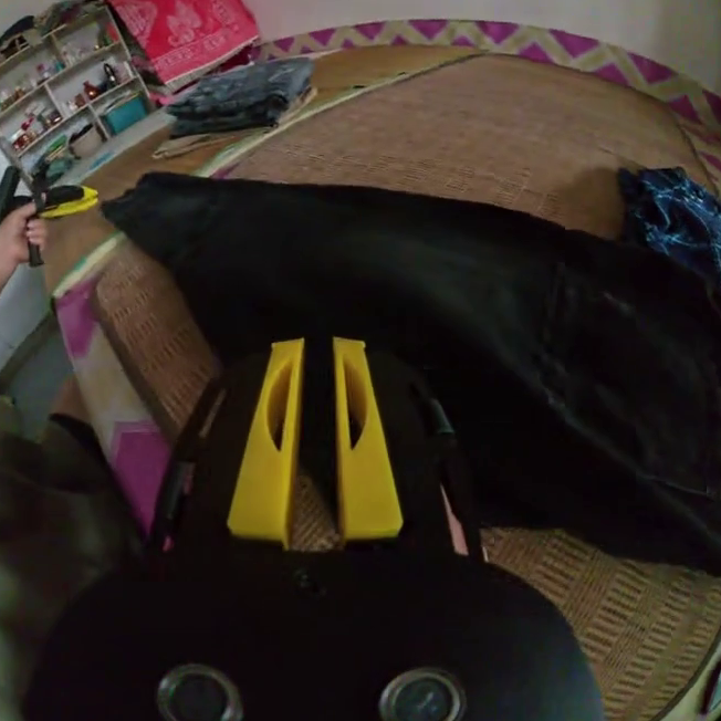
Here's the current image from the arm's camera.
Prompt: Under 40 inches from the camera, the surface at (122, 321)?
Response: yes

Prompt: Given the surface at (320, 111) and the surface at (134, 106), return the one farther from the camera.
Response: the surface at (134, 106)

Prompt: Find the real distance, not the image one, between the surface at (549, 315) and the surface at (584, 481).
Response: 6.5 inches

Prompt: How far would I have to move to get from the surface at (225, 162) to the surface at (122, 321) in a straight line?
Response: 19.5 inches

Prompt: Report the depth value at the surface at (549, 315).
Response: 11.1 inches

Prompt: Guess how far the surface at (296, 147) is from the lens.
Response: 24.0 inches

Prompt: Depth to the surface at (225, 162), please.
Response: 24.5 inches

